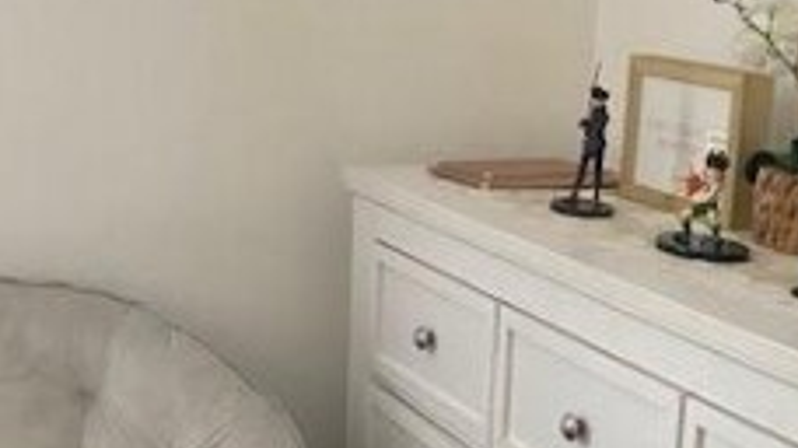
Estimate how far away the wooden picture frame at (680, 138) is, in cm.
225.8
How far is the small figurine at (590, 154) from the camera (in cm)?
227.9
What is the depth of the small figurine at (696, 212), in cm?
205.5
